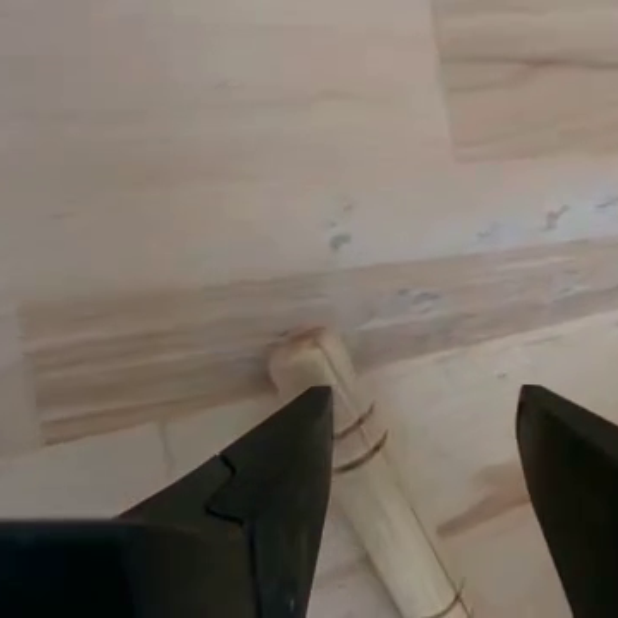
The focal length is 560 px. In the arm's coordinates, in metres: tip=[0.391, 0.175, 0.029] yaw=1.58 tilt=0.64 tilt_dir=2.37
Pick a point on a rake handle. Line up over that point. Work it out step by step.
Rake handle: at (363, 467)
Spot straight below the gripper: (368, 398)
Error right in the picture: about -0.001 m
Error up in the picture: about -0.016 m
Picture right, in the arm's axes = (cos(yaw), sin(yaw)) = (cos(1.58), sin(1.58)) = (-0.009, 1.000)
Picture up, in the arm's axes = (-sin(yaw), cos(yaw)) = (-1.000, -0.009)
Move = error right * picture right + error up * picture up = -0.001 * (-0.009, 1.000) + (-0.016) * (-1.000, -0.009) = (0.016, -0.001) m
New position = tip + move = (0.391, 0.175) + (0.016, -0.001) = (0.407, 0.174) m
Distance to move = sqrt(0.016^2 + (-0.001)^2) = 0.016 m
Lined up to begin with (within 0.02 m)? 0.016 < 0.02, so yes
